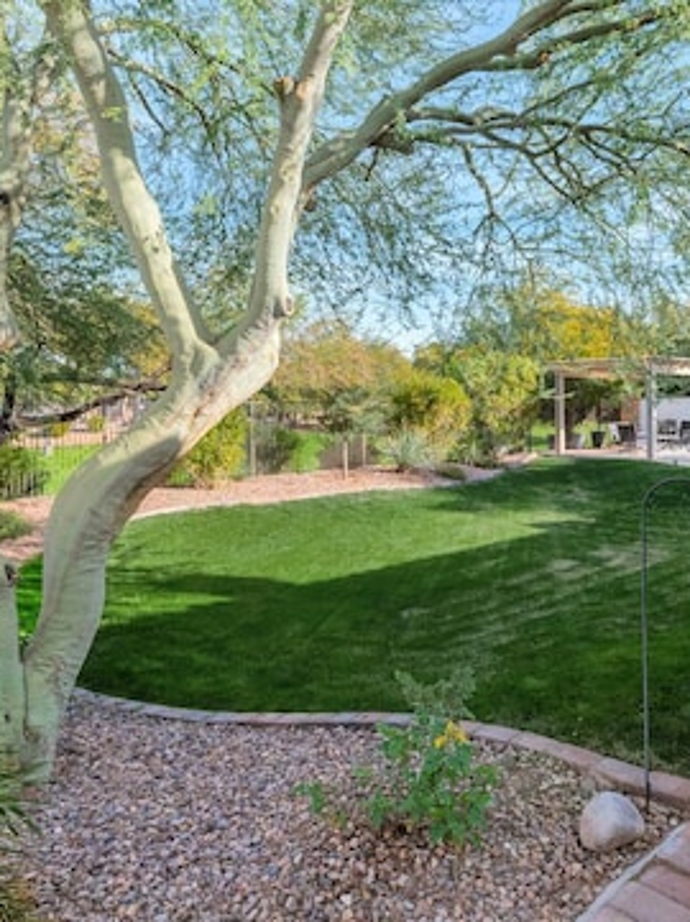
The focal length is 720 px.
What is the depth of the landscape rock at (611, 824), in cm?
288.1
